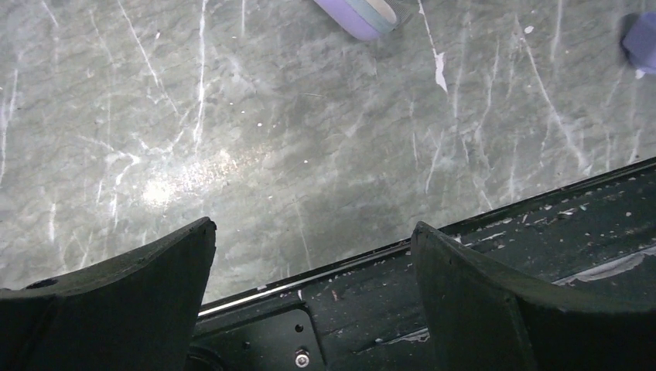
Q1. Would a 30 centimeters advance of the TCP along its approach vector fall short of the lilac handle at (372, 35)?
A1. nope

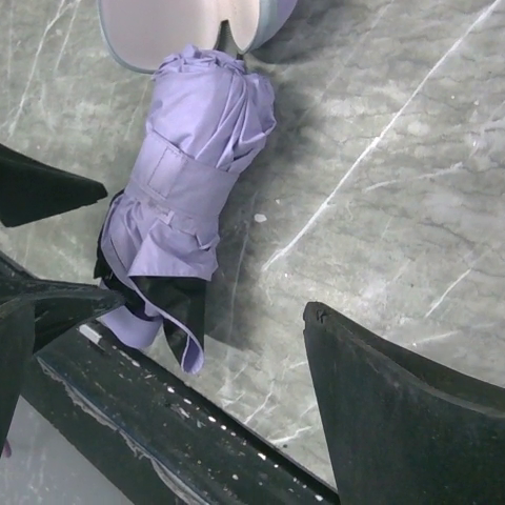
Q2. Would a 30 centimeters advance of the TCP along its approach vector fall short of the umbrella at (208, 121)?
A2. nope

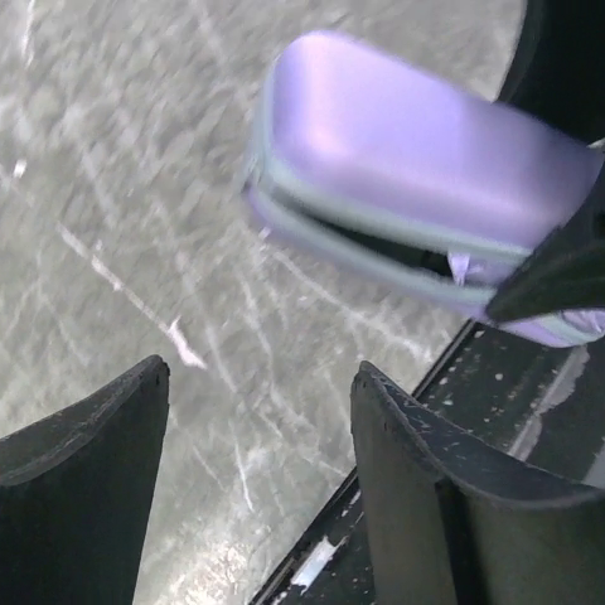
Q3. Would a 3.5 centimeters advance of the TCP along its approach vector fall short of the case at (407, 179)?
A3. yep

